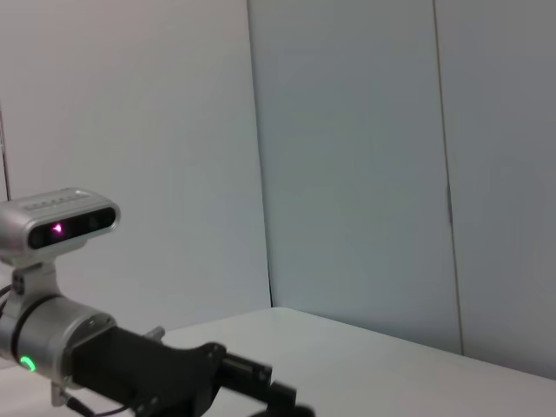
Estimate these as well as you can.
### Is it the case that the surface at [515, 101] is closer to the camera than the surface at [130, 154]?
Yes

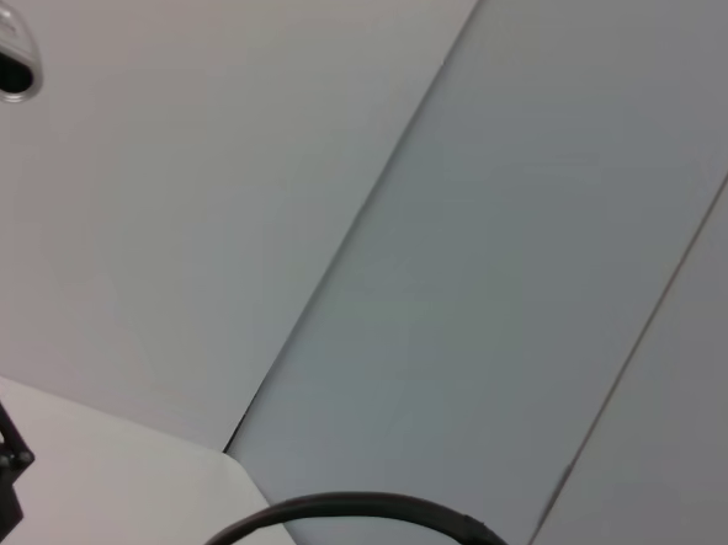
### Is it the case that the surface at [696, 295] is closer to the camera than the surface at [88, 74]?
Yes

